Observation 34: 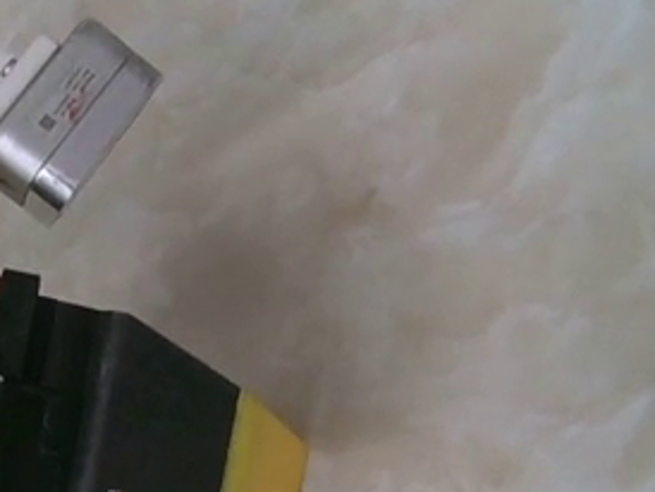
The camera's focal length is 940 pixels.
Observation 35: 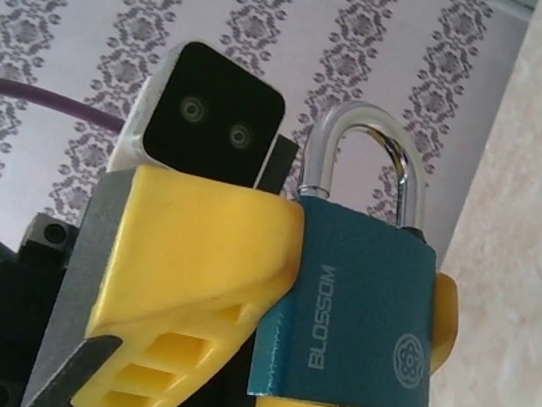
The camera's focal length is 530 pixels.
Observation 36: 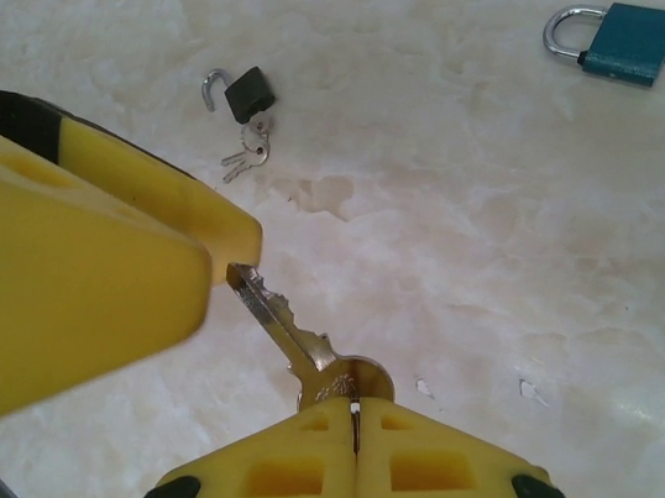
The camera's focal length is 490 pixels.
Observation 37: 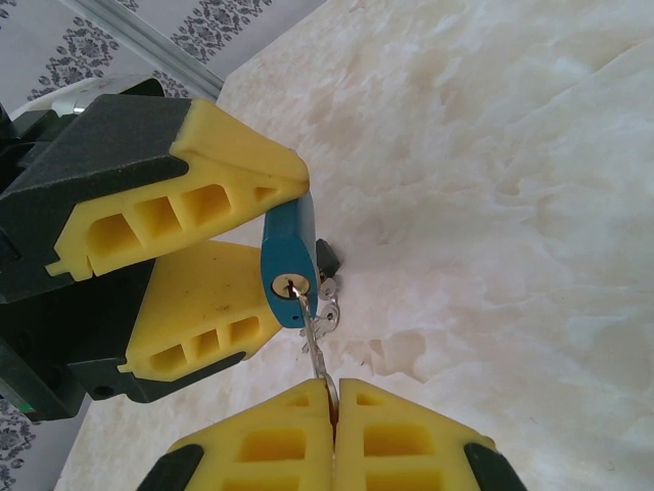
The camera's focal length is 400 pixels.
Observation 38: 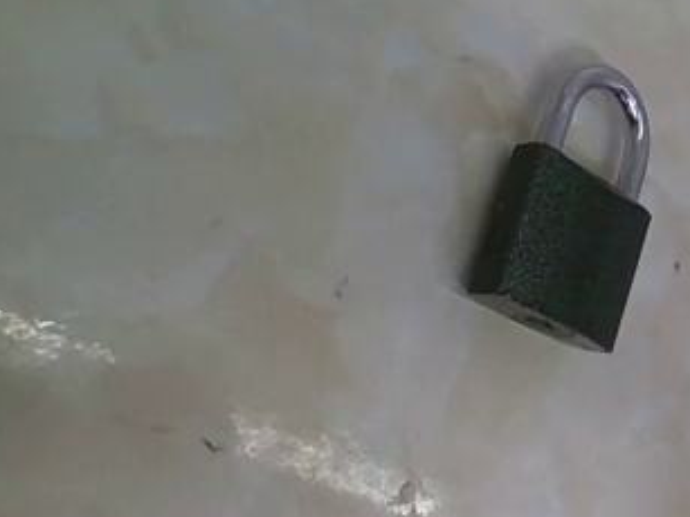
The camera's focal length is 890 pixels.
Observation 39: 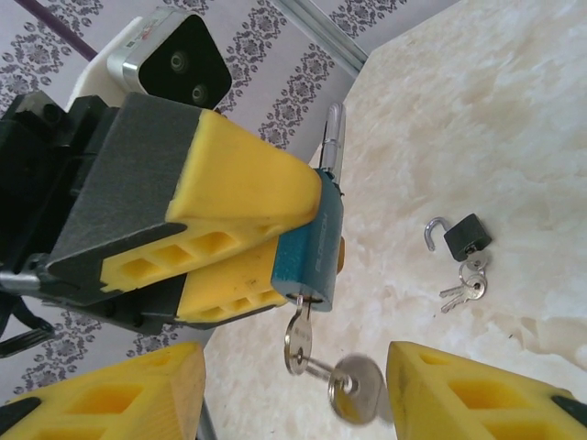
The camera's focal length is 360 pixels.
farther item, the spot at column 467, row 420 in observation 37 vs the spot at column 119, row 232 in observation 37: The spot at column 467, row 420 in observation 37
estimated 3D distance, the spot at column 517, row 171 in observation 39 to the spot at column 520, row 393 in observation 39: 28.0 centimeters
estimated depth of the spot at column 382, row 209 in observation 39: 42.3 centimeters
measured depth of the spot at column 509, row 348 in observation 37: 18.5 centimeters
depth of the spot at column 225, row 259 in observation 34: 32.4 centimeters
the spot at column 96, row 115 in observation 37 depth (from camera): 10.8 centimeters
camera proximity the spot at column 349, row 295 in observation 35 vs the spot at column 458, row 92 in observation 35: The spot at column 349, row 295 in observation 35
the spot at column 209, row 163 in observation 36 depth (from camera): 35.4 centimeters
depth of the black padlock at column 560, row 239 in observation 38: 15.1 centimeters
